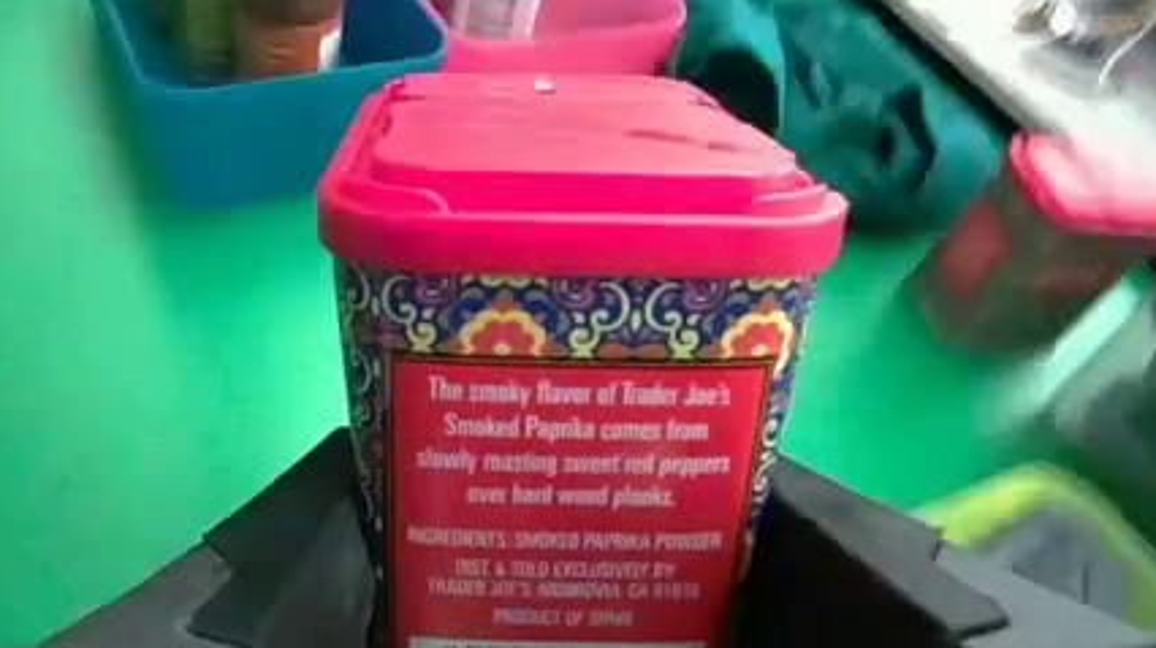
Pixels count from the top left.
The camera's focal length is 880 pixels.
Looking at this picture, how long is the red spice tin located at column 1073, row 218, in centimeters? It's about 9.1 centimeters long.
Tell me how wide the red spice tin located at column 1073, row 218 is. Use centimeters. roughly 6.4 centimeters
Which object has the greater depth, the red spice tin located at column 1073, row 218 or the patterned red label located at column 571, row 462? I think the red spice tin.
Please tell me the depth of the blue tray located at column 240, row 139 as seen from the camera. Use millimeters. It's about 346 millimeters away.
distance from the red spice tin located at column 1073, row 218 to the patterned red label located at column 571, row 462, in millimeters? Straight line: 352 millimeters.
